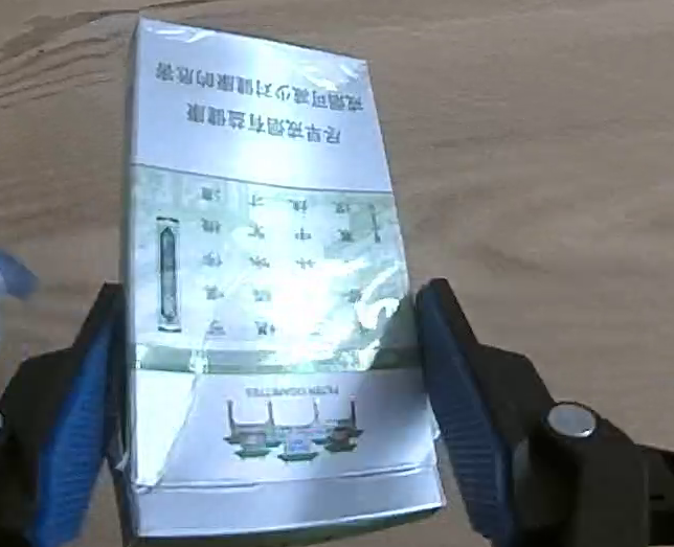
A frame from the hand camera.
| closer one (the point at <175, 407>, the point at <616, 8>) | point at <175, 407> |
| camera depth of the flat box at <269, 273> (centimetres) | 11.7 |
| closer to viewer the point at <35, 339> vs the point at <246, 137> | point at <246, 137> |
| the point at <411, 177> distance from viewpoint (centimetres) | 22.0 |
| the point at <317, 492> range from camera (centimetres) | 10.4 |
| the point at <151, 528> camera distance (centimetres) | 9.1 |
